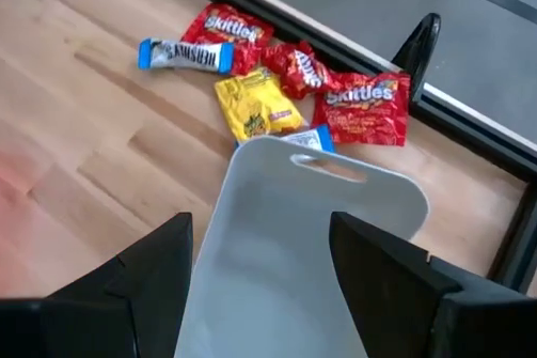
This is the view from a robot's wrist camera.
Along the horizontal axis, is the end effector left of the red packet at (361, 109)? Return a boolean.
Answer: True
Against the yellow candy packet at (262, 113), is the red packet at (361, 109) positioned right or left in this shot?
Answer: right
